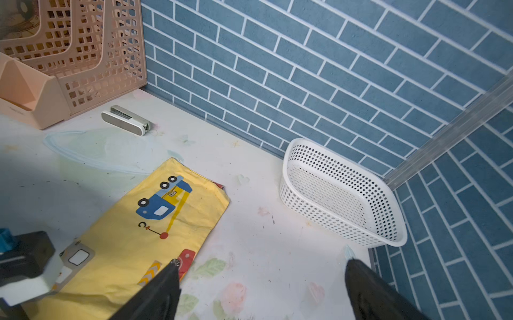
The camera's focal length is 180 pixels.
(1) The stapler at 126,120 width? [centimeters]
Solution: 4.9 cm
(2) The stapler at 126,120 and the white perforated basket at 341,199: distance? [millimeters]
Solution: 660 mm
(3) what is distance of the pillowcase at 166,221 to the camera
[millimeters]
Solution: 362 mm
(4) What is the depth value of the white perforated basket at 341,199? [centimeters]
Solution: 58.8 cm
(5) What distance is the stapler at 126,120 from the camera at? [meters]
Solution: 0.463 m
